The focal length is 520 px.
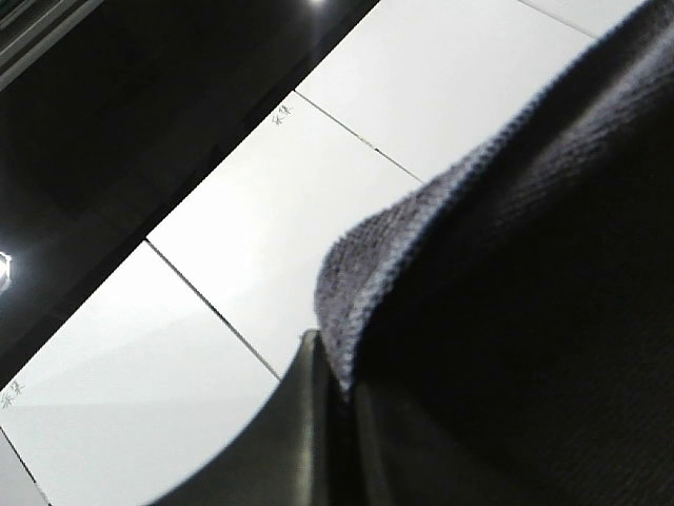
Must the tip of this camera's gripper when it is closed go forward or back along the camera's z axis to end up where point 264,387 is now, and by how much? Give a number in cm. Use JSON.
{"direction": "forward", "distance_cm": 68.9}

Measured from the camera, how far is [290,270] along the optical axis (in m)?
0.878

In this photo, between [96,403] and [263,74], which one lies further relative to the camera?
[263,74]

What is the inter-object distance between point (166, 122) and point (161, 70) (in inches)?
12.10

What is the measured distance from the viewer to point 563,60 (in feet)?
3.096

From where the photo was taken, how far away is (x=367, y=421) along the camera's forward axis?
80mm

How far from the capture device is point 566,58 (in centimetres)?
94.4

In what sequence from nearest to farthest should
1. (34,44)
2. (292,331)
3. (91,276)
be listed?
(292,331) → (34,44) → (91,276)

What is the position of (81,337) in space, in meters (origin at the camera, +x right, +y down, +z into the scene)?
(-0.436, 0.186, 0.902)

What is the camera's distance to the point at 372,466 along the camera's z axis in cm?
6.8

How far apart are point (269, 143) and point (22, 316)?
2.326 metres

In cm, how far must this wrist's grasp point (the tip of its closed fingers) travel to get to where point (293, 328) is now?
73.1

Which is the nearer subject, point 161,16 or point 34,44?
point 34,44

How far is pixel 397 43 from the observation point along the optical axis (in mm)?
1026

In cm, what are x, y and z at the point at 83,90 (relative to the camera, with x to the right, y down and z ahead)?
(-137.1, -76.2, 286.3)

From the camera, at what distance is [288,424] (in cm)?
7.8

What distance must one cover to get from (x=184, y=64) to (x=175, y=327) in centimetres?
241.6

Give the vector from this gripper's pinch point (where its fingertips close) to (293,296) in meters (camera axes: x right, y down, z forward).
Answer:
(-0.069, 0.079, 0.738)

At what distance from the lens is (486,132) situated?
3.007 feet

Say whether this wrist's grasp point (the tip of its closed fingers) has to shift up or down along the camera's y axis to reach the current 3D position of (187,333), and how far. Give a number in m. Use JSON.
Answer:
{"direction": "down", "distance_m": 0.141}

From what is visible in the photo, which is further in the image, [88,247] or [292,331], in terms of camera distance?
[88,247]

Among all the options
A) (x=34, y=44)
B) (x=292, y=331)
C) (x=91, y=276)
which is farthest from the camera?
(x=91, y=276)

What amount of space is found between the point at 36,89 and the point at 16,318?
3.994 ft

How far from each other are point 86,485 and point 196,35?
2.677 m

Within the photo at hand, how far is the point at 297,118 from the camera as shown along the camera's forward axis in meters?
0.999

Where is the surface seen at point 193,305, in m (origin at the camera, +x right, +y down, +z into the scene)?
(-0.240, 0.128, 0.884)

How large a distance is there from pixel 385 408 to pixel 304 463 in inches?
0.76
